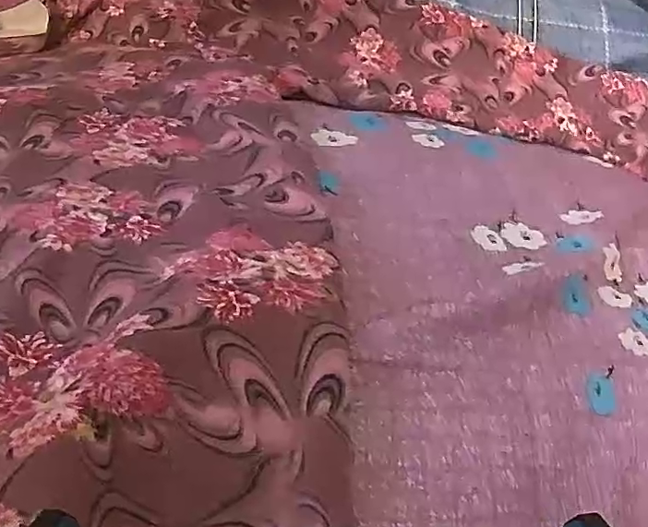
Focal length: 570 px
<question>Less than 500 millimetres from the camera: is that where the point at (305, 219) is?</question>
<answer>yes</answer>
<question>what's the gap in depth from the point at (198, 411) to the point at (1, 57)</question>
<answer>213 millimetres</answer>
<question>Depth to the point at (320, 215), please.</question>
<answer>257 millimetres</answer>
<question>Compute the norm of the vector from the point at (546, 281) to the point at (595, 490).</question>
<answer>107 millimetres</answer>
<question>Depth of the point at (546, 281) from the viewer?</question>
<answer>262 millimetres</answer>
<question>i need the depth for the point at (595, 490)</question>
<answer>187 millimetres</answer>
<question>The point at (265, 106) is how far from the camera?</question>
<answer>332 millimetres</answer>
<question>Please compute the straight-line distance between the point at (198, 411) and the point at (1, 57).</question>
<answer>377 millimetres</answer>
